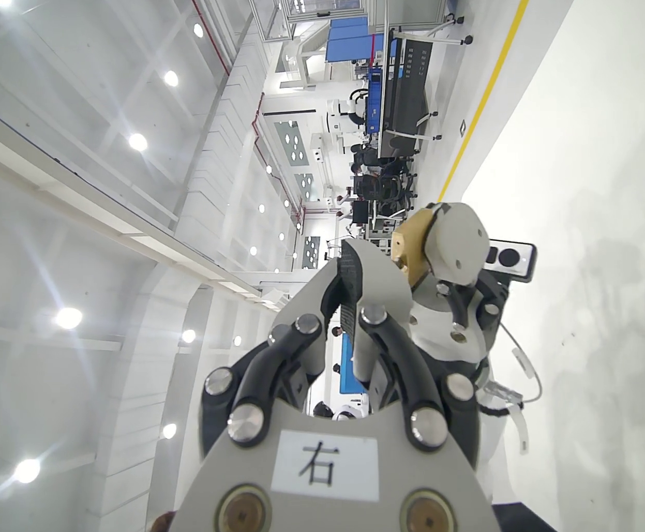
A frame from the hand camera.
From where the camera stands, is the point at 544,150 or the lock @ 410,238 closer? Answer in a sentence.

From the camera's viewpoint, the closer of the point at 544,150 and the lock @ 410,238 is the lock @ 410,238.

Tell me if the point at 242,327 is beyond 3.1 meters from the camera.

yes

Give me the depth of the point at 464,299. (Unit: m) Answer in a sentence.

The camera sees the point at 464,299 at a depth of 0.19 meters.

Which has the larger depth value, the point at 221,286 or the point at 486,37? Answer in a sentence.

Looking at the point at 221,286 and the point at 486,37, the one further back is the point at 221,286.

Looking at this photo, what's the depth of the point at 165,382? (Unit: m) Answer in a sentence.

The camera sees the point at 165,382 at a depth of 4.09 meters.

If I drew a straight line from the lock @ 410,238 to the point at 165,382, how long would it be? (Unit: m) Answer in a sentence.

The distance from the lock @ 410,238 to the point at 165,382 is 5.12 meters.

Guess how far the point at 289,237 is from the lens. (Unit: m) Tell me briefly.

The point at 289,237 is at a depth of 7.64 meters.

